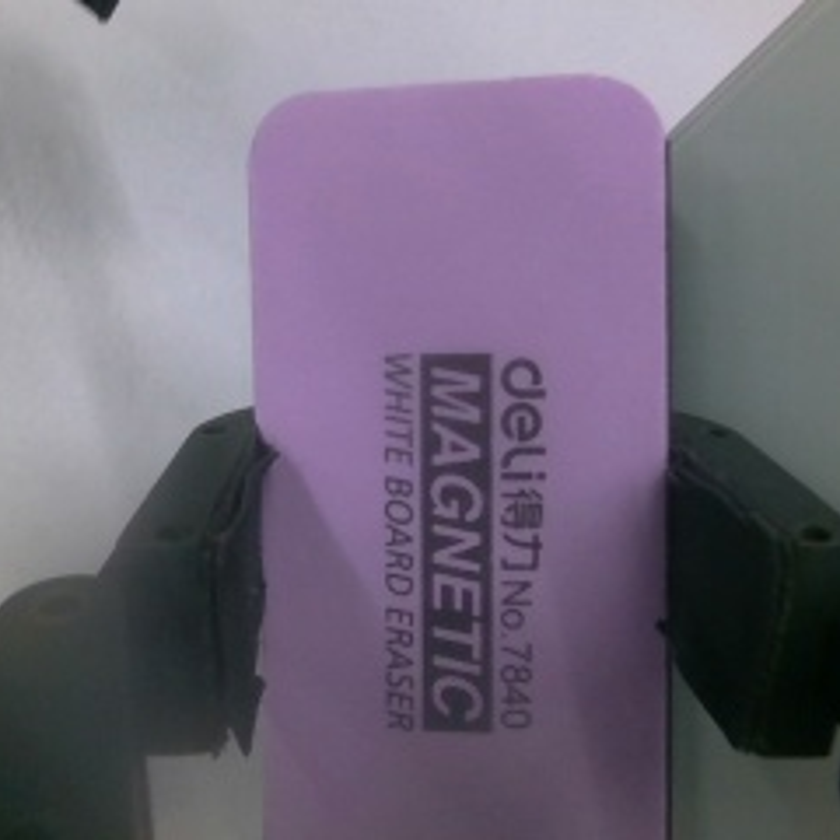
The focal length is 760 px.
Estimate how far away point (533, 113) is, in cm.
8.0
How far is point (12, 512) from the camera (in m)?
0.182
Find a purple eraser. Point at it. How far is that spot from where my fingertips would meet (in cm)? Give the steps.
Where the fingertips would meet: at (447, 463), depth: about 11.2 cm
Purple eraser: at (456, 201), depth: about 8.0 cm
Ahead = object depth - fingertip depth = 8.0 - 11.2 = -3.2 cm
Right of the fingertips: about -0.1 cm
Down from the fingertips: about -3.0 cm
Distance = sqrt(ahead^2 + right^2 + down^2) = sqrt((-3.2)^2 + (-0.1)^2 + (-3.0)^2) = 4.4 cm
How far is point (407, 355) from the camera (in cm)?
8.1
